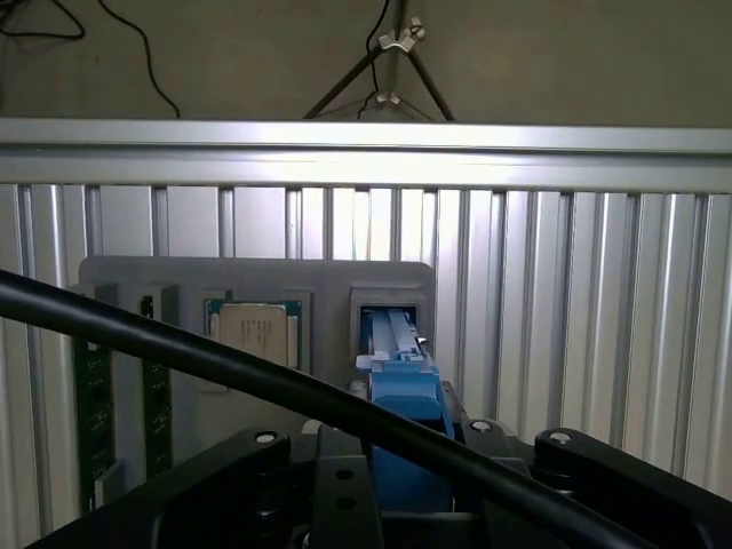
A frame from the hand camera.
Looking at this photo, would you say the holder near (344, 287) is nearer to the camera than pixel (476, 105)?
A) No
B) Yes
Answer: B
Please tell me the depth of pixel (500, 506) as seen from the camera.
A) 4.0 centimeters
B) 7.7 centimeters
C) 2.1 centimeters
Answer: B
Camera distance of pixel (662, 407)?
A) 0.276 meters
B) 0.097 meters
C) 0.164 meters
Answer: A
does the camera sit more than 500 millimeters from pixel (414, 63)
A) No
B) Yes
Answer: B
